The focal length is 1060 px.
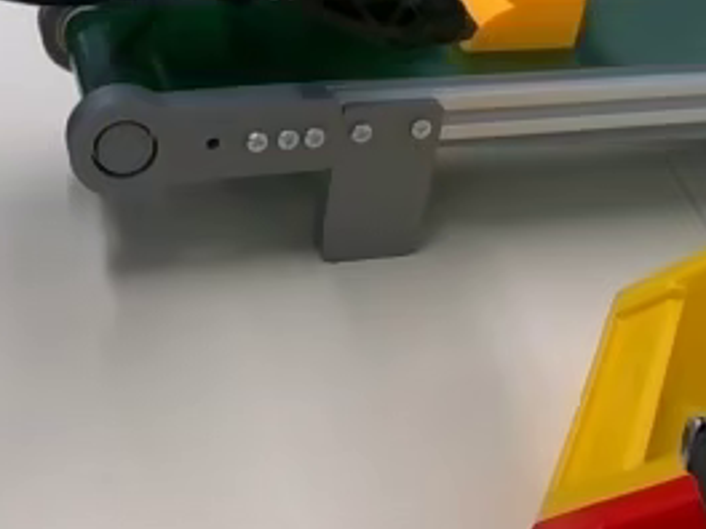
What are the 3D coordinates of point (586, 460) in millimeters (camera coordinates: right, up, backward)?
(65, -56, -301)

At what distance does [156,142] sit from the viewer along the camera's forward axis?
0.370m

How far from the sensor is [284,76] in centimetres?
40.4

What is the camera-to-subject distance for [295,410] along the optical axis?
1.185 ft

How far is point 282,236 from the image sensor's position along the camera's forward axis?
44.0 cm

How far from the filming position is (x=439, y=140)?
42.5 cm

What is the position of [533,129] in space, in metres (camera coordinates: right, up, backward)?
(0.070, 0.053, -0.436)

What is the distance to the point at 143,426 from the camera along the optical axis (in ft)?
1.134

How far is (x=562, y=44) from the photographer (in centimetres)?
45.9

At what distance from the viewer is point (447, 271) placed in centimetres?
43.6

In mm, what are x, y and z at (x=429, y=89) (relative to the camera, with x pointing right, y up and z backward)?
(28, 65, -410)

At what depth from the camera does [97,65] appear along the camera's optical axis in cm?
39.4

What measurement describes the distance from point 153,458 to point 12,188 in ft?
0.568
